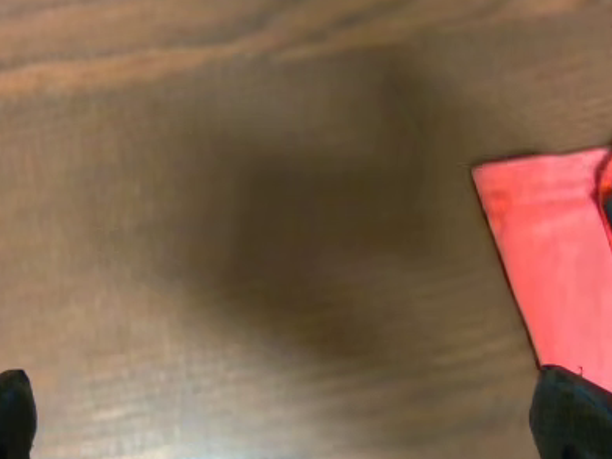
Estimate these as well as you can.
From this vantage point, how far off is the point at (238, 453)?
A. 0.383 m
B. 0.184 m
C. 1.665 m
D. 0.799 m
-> B
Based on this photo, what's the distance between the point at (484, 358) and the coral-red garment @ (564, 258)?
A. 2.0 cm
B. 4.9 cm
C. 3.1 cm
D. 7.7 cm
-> B
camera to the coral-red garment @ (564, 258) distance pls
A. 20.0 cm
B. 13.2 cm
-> A
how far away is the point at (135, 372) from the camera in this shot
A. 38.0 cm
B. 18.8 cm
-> B
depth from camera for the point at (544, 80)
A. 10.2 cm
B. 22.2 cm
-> B
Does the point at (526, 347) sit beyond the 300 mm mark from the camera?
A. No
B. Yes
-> A
